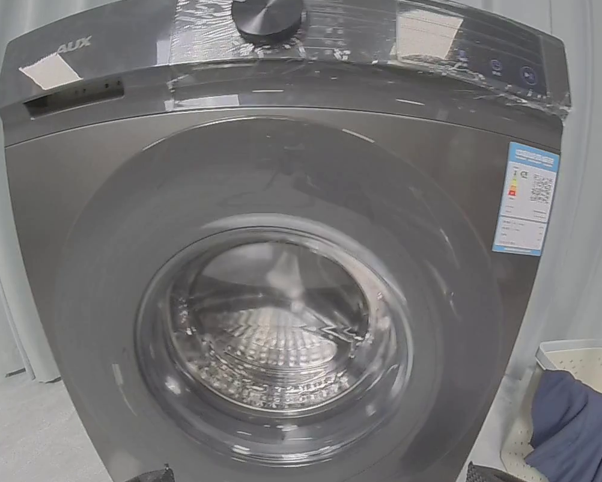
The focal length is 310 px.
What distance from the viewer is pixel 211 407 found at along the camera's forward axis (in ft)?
1.25

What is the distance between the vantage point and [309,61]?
0.25m

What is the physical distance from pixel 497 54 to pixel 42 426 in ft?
4.20

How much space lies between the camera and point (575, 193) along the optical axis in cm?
78.2

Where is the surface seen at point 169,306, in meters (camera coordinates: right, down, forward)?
(-0.146, 0.068, 0.327)

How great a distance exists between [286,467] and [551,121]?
510 mm

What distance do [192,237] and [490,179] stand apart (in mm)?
286

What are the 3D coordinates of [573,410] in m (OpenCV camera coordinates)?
(0.495, 0.275, 0.387)

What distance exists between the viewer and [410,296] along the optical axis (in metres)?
0.28

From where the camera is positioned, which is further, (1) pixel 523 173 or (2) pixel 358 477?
(2) pixel 358 477

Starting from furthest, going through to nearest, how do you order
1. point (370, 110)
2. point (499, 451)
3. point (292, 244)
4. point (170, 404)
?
point (499, 451), point (170, 404), point (292, 244), point (370, 110)

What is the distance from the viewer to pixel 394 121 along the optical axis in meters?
0.26

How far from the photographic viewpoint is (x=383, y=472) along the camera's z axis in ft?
1.03

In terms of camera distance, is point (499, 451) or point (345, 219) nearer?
point (345, 219)

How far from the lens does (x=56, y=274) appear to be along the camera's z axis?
302 mm

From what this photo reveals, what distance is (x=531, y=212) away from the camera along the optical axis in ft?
0.92

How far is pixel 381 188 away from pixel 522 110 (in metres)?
0.17

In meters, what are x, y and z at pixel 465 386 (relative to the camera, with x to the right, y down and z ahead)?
(0.176, 0.147, 0.280)

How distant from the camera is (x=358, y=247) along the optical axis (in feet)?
0.90

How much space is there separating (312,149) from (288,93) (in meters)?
0.06

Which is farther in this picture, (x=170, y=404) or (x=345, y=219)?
(x=170, y=404)

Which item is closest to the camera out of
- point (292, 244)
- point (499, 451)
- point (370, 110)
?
point (370, 110)

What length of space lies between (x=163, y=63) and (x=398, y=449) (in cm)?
46.6
